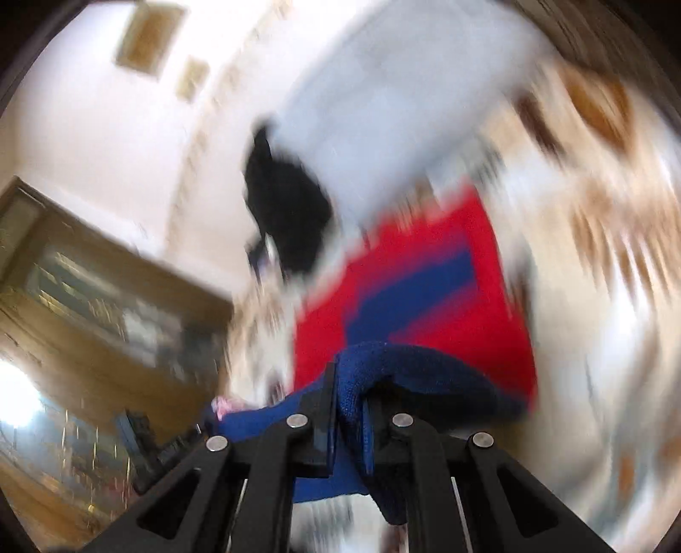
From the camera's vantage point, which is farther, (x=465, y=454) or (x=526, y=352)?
(x=526, y=352)

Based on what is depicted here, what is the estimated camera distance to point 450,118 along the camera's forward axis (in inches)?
11.74

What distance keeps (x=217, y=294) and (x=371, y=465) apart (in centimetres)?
156.1

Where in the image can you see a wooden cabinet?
(85, 297)

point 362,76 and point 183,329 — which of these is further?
point 183,329

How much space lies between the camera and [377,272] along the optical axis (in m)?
0.376

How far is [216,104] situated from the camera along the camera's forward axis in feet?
2.093

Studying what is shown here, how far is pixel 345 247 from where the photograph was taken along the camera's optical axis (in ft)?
1.767

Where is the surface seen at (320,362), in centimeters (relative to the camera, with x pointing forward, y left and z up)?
(39.3, 3.7, -9.6)

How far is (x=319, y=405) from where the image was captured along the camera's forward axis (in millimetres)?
87

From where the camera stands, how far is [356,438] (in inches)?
3.38

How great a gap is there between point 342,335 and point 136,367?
1.258 meters

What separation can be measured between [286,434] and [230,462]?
2.0cm

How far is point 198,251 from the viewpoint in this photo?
1268mm

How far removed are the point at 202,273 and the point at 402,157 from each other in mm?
1371

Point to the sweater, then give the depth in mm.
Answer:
(468, 332), 225 mm

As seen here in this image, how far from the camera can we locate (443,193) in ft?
1.104

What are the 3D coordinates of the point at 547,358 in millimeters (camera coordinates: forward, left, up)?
(158, -160, -46)

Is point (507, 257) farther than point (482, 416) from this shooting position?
Yes
